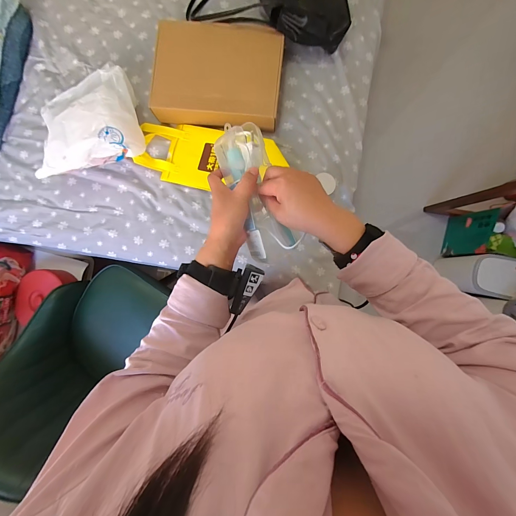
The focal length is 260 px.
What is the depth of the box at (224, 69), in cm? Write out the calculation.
Endpoints: (151, 78), (281, 77)
Physical size: about 38.0 cm
Size in the image = sqrt((281 - 151)^2 + (78 - 77)^2) = 130 px
Distance from the camera = focal length * physical size / size in the image = 260 * 38.0 / 130 = 76.0 cm
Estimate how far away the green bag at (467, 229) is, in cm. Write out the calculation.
Endpoints: (440, 255), (500, 209)
Physical size: about 32.1 cm
Size in the image = sqrt((500 - 440)^2 + (255 - 209)^2) = 76 px
Distance from the camera = focal length * physical size / size in the image = 260 * 32.1 / 76 = 109.8 cm
